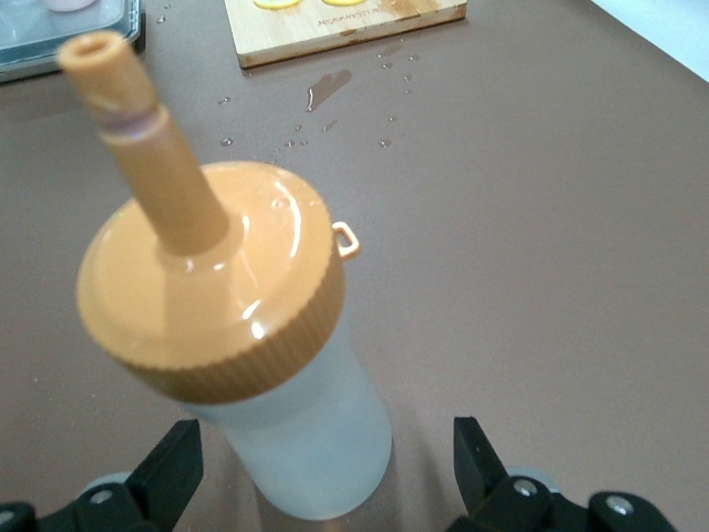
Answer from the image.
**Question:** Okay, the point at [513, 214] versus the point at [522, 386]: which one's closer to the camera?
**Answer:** From the camera's viewpoint, the closer of the point at [513, 214] and the point at [522, 386] is the point at [522, 386].

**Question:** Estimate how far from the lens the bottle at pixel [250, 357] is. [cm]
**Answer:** In camera coordinates, the bottle at pixel [250, 357] has a depth of 7.9 cm.

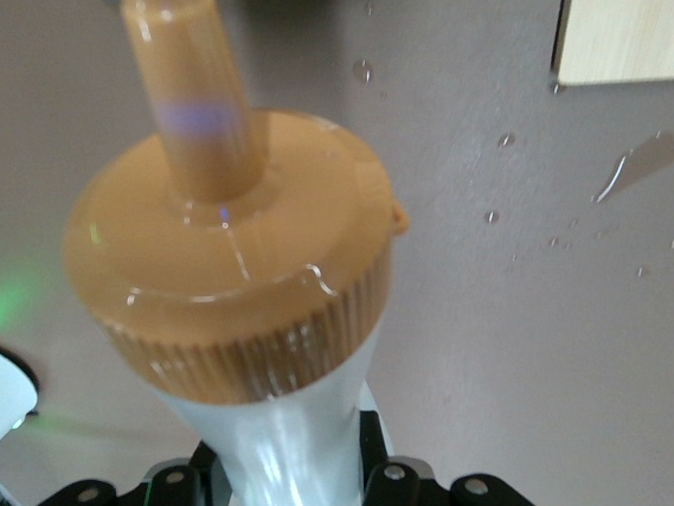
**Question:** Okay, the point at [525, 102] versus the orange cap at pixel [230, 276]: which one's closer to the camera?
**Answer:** From the camera's viewpoint, the closer of the point at [525, 102] and the orange cap at pixel [230, 276] is the orange cap at pixel [230, 276].

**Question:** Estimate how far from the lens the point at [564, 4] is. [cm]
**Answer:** In camera coordinates, the point at [564, 4] has a depth of 27.8 cm.

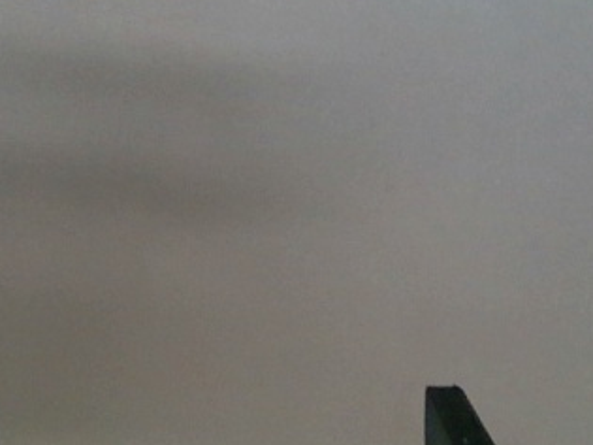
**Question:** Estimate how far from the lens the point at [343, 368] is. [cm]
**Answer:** In camera coordinates, the point at [343, 368] has a depth of 64.2 cm.

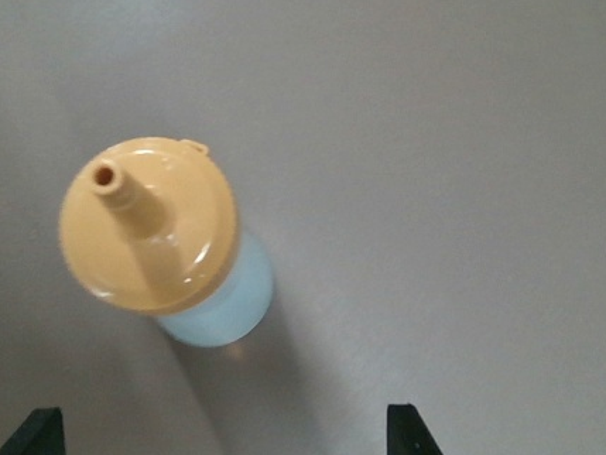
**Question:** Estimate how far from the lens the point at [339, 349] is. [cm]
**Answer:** In camera coordinates, the point at [339, 349] has a depth of 30.5 cm.

